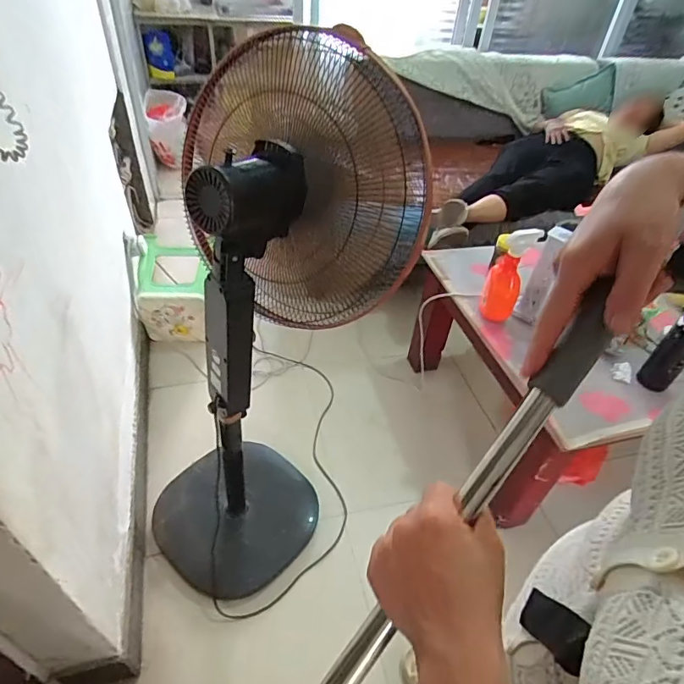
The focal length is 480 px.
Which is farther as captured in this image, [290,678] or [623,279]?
[290,678]

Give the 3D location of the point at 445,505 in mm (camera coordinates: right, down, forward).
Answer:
(70, 111, 324)

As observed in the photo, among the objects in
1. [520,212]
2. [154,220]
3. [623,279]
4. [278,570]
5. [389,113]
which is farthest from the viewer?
[154,220]

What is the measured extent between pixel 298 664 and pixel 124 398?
83.3 cm

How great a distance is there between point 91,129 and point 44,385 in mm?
1330

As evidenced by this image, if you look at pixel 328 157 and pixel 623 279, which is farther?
pixel 328 157

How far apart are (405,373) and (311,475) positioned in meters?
0.614

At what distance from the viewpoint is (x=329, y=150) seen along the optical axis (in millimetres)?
817

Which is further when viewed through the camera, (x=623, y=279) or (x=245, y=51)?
(x=245, y=51)

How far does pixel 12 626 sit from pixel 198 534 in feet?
1.639

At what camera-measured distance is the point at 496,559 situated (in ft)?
1.028

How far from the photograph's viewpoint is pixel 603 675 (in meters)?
0.221

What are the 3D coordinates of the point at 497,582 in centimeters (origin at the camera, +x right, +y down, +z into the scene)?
(9.8, 15.2, 30.2)

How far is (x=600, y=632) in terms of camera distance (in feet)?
0.786

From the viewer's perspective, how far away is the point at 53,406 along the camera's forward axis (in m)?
0.845

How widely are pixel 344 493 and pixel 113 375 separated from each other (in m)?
0.758

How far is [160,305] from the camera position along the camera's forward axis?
1751 mm

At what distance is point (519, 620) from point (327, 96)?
72.4 cm

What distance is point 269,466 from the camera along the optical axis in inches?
57.75

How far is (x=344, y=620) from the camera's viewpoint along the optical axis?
4.021 ft

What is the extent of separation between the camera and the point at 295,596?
124.0 cm

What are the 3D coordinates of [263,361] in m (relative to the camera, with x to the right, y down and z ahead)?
(-0.304, 0.074, 1.856)

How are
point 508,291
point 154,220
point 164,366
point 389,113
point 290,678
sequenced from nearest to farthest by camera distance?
1. point 389,113
2. point 290,678
3. point 508,291
4. point 164,366
5. point 154,220
